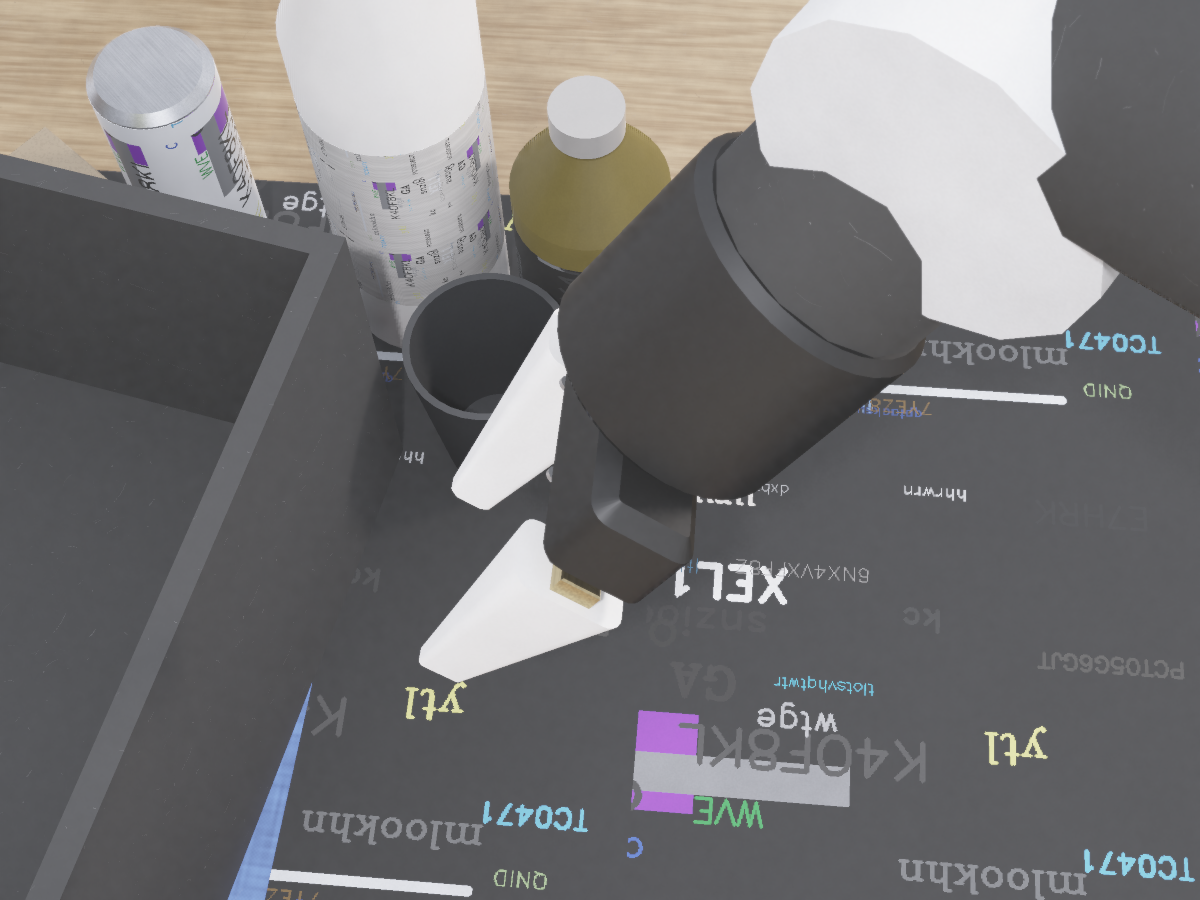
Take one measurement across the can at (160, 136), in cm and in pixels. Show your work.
Physical span ≈ 5.1 cm
Opposite edges: (113, 152), (231, 113)
Span in the image = √((231 − 113)² + (152 − 113)²) = 124 px
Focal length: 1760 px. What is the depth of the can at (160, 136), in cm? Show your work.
Distance = focal length × physical span / span in the image = 1760 × 5.1 / 124 = 72.4 cm
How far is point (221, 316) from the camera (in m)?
0.702
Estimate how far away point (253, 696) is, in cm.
66.7
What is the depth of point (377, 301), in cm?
78.2
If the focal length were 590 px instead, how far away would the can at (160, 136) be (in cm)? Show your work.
Distance = focal length × physical span / span in the image = 590 × 5.1 / 124 = 24.3 cm
